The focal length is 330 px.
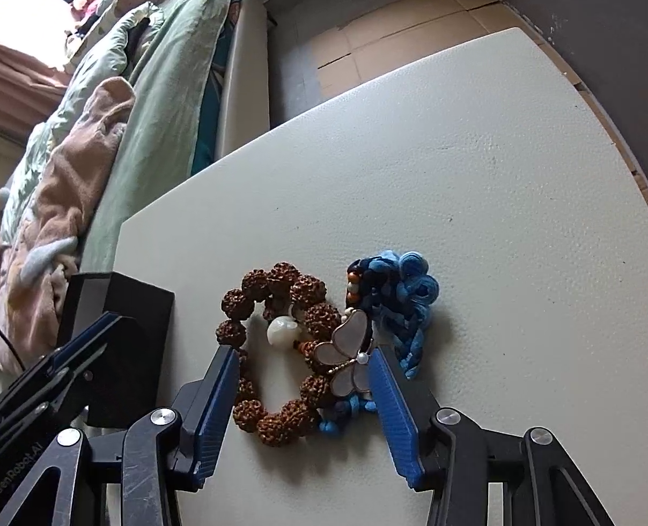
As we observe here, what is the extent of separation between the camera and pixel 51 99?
4.121 feet

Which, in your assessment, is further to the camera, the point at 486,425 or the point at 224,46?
the point at 224,46

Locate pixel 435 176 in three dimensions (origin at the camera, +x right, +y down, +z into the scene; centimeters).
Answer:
(5.9, -4.5, 16.3)

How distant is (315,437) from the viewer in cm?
15.1

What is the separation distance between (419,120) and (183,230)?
0.204 m

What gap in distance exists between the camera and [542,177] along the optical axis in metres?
0.130

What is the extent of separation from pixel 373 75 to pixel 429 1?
0.419m

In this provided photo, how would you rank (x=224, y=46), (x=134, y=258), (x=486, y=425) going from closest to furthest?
(x=486, y=425), (x=134, y=258), (x=224, y=46)

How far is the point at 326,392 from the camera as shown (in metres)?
0.143

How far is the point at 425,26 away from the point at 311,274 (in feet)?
3.301

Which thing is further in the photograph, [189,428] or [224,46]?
[224,46]

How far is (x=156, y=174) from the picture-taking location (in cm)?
41.8

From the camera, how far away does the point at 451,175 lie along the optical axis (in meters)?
0.157

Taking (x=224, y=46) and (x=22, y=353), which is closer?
(x=22, y=353)

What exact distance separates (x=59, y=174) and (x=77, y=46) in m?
1.652

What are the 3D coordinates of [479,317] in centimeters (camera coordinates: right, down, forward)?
(6.8, 2.3, 13.1)

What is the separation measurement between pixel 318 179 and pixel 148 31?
2.845 feet

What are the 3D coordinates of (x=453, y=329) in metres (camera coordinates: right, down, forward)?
(0.057, 0.029, 0.136)

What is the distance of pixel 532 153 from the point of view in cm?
13.5

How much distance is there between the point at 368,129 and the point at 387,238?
0.252ft

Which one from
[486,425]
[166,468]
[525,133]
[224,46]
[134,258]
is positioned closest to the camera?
[166,468]

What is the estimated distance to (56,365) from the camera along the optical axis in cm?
13.1

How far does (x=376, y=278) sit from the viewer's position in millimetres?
141
